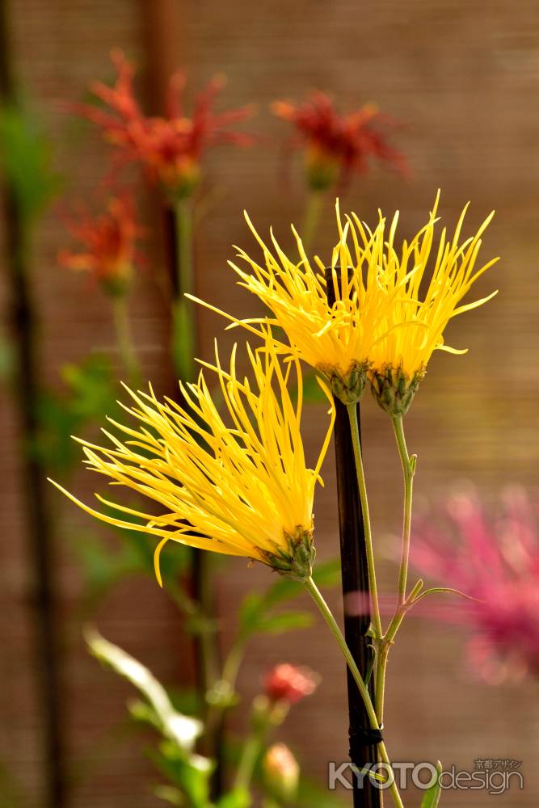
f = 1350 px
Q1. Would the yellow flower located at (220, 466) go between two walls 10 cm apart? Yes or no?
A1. yes

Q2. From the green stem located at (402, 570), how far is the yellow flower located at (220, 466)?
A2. 6.3 cm

